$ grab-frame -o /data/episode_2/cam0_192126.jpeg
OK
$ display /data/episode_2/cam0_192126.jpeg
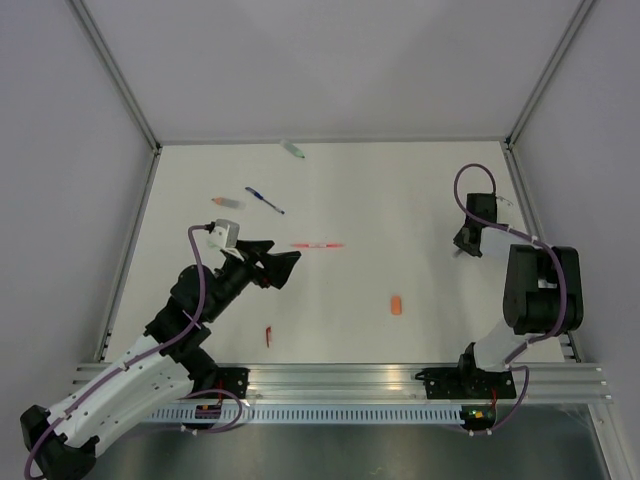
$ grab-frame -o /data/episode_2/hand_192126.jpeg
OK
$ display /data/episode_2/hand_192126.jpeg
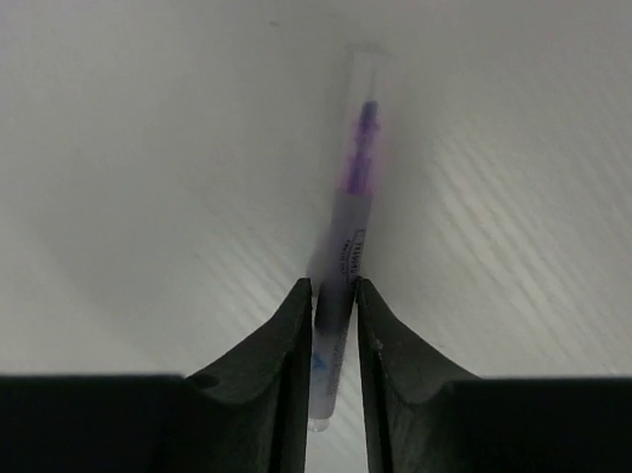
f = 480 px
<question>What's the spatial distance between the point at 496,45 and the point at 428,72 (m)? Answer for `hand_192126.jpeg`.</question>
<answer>0.020 m</answer>
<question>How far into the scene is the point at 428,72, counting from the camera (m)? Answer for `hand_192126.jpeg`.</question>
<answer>0.133 m</answer>
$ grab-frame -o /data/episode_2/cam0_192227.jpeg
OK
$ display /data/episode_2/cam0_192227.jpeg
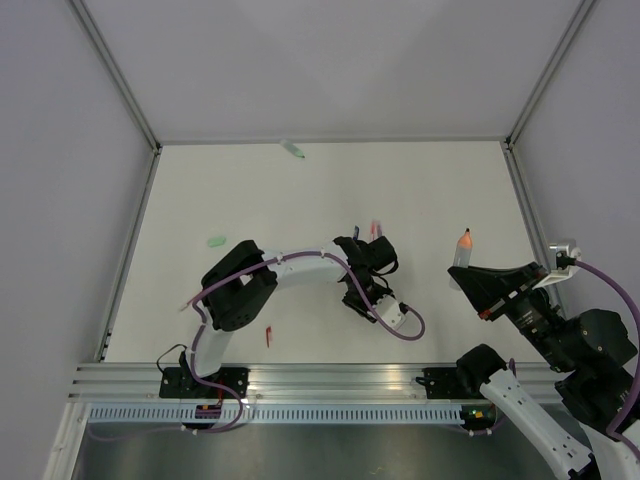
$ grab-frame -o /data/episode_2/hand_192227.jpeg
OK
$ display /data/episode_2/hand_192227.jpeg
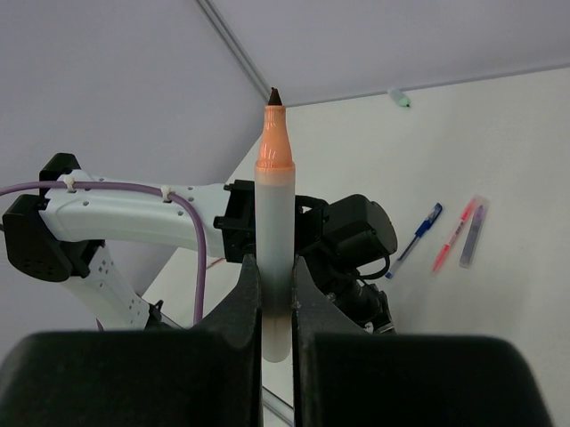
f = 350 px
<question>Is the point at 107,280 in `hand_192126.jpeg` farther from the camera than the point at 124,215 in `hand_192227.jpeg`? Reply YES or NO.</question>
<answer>NO</answer>
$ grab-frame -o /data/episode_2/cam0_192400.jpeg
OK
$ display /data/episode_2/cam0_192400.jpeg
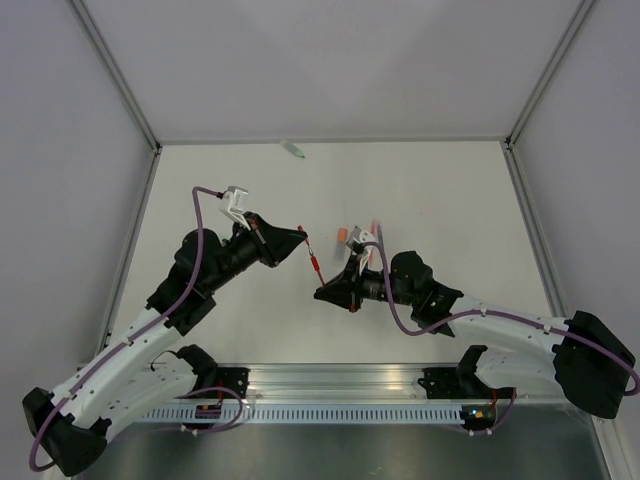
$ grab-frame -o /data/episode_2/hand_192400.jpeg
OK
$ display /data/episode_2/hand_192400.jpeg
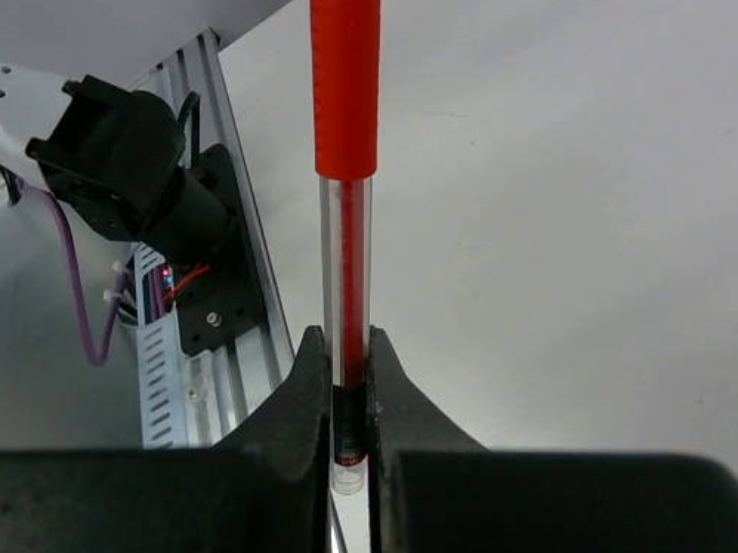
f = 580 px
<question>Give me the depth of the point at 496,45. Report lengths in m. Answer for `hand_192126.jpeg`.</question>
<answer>0.129 m</answer>
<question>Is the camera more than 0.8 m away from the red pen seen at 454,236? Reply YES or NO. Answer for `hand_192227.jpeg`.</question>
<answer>NO</answer>
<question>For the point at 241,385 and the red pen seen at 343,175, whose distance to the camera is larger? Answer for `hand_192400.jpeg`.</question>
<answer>the point at 241,385</answer>
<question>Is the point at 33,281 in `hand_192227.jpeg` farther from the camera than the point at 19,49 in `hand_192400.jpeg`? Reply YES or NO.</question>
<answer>YES</answer>
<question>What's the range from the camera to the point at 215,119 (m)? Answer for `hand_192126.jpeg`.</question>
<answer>0.145 m</answer>
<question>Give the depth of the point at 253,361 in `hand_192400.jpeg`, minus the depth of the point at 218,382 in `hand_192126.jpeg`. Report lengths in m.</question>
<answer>0.323 m</answer>
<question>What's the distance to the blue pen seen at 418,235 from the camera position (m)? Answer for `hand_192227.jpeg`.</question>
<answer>0.548 m</answer>
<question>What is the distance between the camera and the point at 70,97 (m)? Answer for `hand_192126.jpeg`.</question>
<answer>0.149 m</answer>
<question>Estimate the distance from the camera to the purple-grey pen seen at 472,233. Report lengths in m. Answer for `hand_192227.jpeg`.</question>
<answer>0.500 m</answer>
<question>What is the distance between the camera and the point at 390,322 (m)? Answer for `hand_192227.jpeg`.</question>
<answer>0.369 m</answer>
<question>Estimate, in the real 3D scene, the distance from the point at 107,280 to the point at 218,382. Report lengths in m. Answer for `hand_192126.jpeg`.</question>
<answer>0.104 m</answer>
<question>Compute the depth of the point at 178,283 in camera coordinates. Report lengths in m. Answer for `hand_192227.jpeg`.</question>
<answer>0.834 m</answer>
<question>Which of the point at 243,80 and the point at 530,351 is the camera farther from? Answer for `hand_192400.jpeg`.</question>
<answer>the point at 243,80</answer>
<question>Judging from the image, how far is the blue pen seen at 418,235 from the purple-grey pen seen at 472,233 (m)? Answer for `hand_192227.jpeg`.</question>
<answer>0.078 m</answer>
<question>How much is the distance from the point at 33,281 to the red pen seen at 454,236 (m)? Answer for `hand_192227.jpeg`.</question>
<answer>0.859 m</answer>
